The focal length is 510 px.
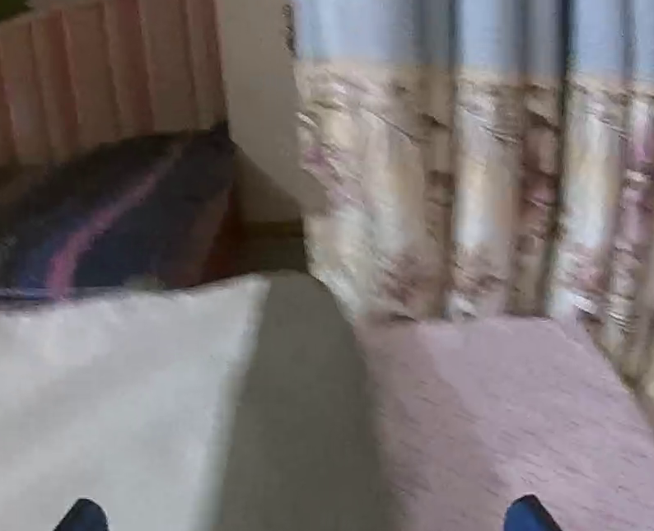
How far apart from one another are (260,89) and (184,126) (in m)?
0.836

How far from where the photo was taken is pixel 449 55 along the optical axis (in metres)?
0.397

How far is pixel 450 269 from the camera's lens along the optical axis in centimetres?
48.2

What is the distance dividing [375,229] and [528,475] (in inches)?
10.79

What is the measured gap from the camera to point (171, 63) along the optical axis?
2864 millimetres

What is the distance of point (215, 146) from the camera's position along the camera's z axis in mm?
2405

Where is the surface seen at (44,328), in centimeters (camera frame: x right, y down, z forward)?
(-24.1, 4.6, 38.3)

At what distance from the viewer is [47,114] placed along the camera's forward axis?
293.0 centimetres

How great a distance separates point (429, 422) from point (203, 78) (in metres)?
2.980

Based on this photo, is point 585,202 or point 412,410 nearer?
point 412,410

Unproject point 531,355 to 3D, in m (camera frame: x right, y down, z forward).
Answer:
(0.184, 0.075, 0.423)

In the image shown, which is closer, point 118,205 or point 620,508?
point 620,508

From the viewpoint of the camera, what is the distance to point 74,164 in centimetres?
258.2

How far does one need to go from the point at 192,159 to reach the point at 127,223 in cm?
81.8

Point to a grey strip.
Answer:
(295, 514)

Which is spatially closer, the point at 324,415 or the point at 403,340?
the point at 324,415

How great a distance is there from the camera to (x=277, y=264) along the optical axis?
2.383 metres

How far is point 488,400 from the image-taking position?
0.372 meters
